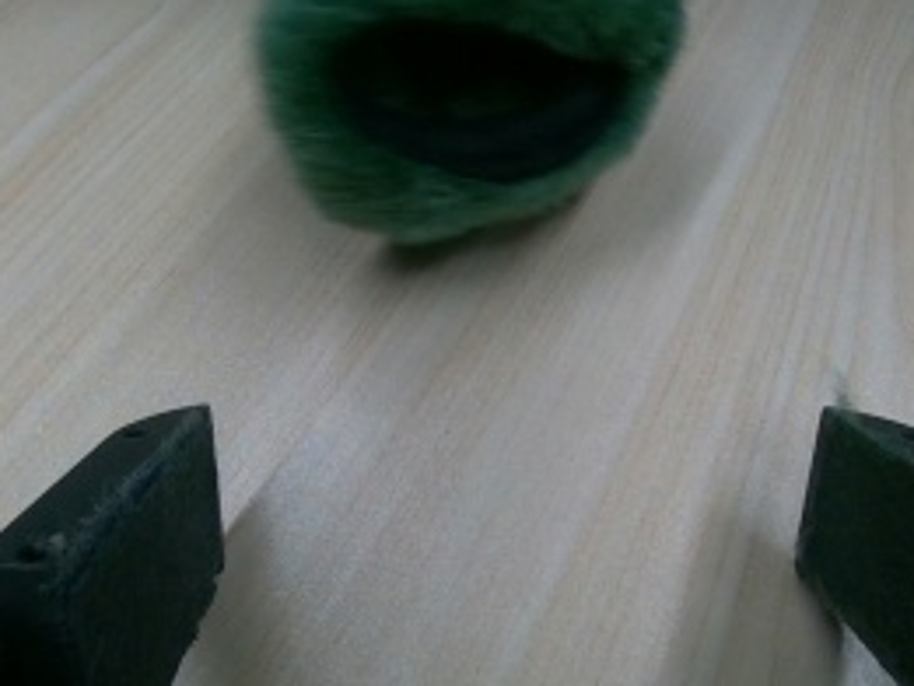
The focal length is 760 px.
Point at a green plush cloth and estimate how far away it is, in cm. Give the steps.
Location: (464, 96)
Endpoints: (271, 113), (646, 113)
Apparent size = 646 - 271 = 375 px
Actual size: about 5.3 cm
Distance = focal length * actual size / apparent size = 760 * 5.3 / 375 = 10.7 cm
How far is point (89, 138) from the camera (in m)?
0.141
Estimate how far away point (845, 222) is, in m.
0.132
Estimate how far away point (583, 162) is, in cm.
11.4
